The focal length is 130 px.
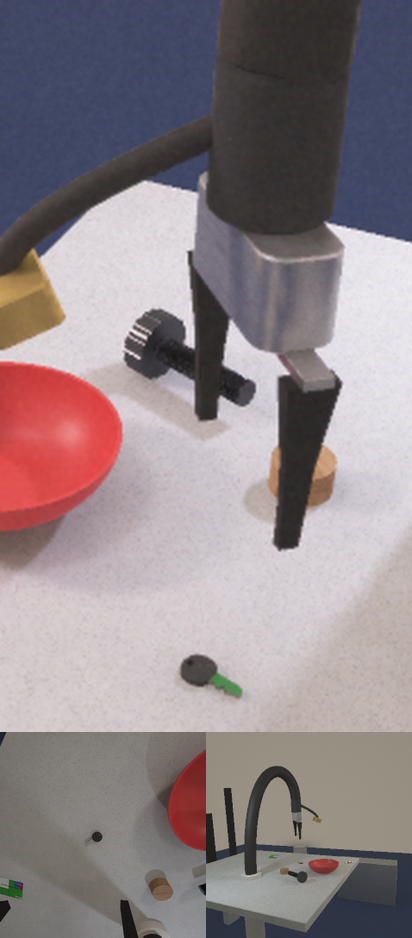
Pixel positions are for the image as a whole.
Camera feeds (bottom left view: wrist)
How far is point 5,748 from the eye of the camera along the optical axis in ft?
0.669

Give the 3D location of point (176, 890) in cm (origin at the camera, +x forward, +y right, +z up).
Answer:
(28.4, 16.6, -12.5)

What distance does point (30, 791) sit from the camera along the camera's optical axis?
8.88 inches

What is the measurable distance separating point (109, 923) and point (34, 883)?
21.8cm

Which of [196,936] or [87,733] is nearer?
[87,733]

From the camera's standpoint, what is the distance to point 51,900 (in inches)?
12.40

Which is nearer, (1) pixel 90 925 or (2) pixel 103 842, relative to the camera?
(2) pixel 103 842

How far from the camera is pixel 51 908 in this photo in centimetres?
32.4

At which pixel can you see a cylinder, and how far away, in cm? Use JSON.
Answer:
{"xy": [160, 889], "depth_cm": 25.8}

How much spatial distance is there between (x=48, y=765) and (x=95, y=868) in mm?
213

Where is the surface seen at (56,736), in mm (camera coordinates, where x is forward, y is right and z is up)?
(195, -73, 153)

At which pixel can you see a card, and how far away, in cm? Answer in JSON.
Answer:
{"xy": [11, 888], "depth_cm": 30.6}

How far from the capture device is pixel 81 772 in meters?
0.211

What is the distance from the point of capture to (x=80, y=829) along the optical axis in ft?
0.806

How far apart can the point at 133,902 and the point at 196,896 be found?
0.470 feet

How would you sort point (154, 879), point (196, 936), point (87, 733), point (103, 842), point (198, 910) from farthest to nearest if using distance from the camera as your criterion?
point (196, 936) → point (198, 910) → point (154, 879) → point (103, 842) → point (87, 733)

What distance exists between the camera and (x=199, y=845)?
205 millimetres

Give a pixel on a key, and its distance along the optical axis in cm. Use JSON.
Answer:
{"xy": [95, 838], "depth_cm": 24.6}

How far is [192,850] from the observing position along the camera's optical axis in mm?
249

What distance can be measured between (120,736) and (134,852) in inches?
7.86
